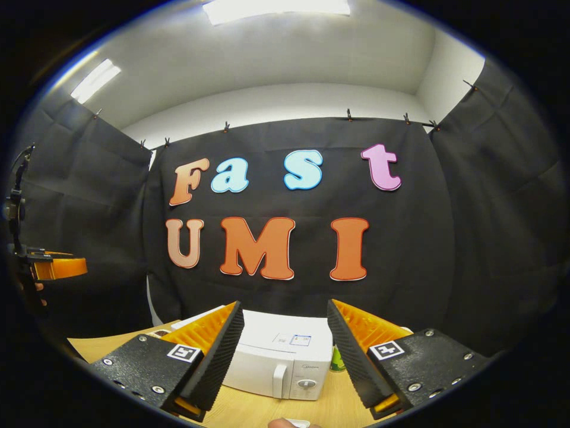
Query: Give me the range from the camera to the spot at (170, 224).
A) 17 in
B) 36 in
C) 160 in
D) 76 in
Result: B
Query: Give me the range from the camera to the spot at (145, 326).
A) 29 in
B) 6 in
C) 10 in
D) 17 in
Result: A
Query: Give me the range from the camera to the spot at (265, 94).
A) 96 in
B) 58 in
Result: B
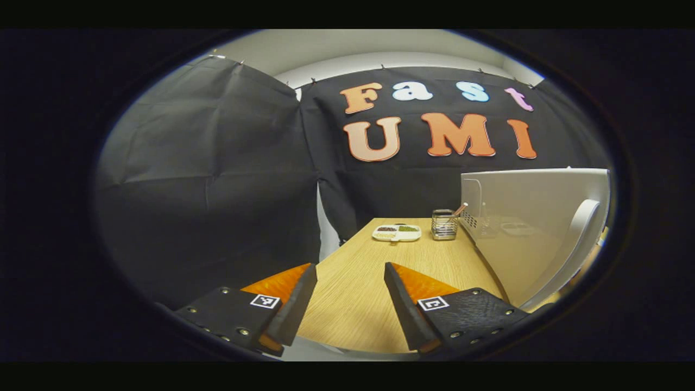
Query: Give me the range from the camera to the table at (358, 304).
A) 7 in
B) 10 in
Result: B
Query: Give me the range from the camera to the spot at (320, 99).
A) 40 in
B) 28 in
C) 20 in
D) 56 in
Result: A
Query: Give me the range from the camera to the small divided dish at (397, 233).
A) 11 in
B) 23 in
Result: B
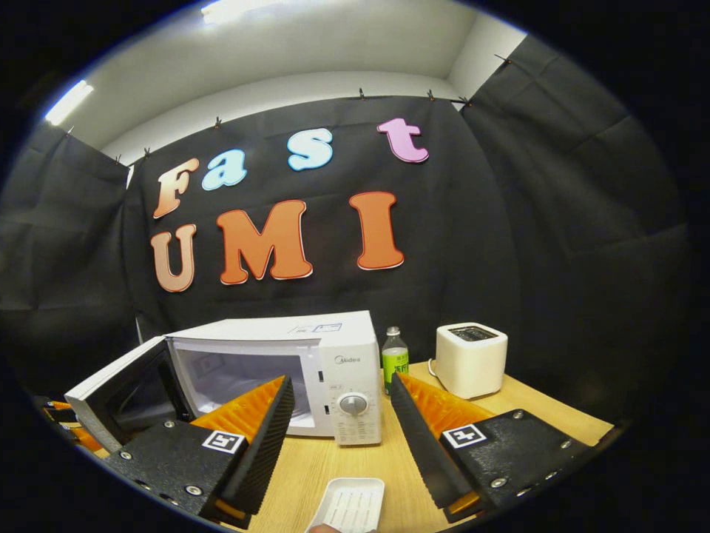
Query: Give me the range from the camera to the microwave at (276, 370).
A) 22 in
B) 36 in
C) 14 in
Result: A
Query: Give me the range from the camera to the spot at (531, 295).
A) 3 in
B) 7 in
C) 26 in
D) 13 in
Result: C
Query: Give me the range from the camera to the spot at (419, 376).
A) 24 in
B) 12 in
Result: A
